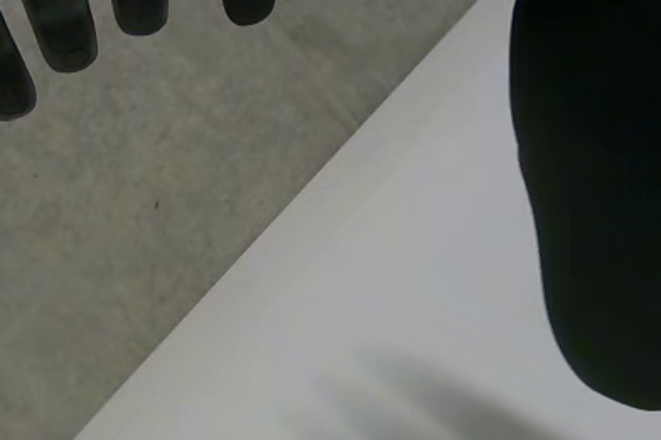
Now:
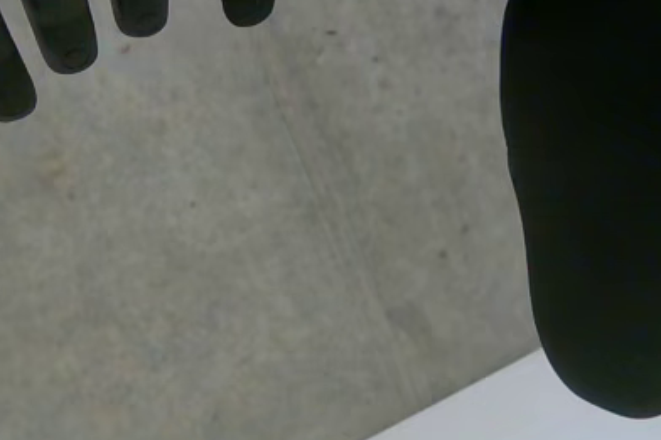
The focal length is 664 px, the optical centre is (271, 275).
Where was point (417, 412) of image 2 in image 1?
[357, 129]
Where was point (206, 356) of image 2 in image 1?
[121, 145]
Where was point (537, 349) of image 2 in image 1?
[455, 24]
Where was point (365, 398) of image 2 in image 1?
[300, 133]
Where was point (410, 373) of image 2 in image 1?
[336, 91]
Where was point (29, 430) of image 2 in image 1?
out of view
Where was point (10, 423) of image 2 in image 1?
out of view
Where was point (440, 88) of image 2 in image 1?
out of view
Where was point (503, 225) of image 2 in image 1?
out of view
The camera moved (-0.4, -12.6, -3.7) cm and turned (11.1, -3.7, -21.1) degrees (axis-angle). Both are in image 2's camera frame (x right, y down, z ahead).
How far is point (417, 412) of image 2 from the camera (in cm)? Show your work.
Match in image 1: (357, 129)
Lens distortion: small
Without the rotation = (357, 129) rotated by (-11.1, 3.7, 21.1) degrees = (422, 304)
Parallax in y = 304 − 412 = -108 px
Pixels from centre = 304 − 275 = 29 px
Depth = (focal length × move down − pixels from centre × move ahead) ÷ parallax = (664 × (-12.6) − 29 × (-3.7)) ÷ (-108) = (-8366.4 − (-107.3)) ÷ (-108) = -8259.1 ÷ (-108) = 76.5 cm
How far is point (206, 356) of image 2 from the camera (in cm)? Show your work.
Match in image 1: (121, 145)
Lens distortion: small
Without the rotation = (121, 145) rotated by (-11.1, 3.7, 21.1) degrees = (199, 237)
Parallax in y = 237 − 356 = -119 px
Pixels from centre = 237 − 275 = -38 px
Depth = (focal length × move down − pixels from centre × move ahead) ÷ parallax = (664 × (-12.6) − (-38) × (-3.7)) ÷ (-119) = (-8366.4 − 140.6) ÷ (-119) = -8507 ÷ (-119) = 71.5 cm
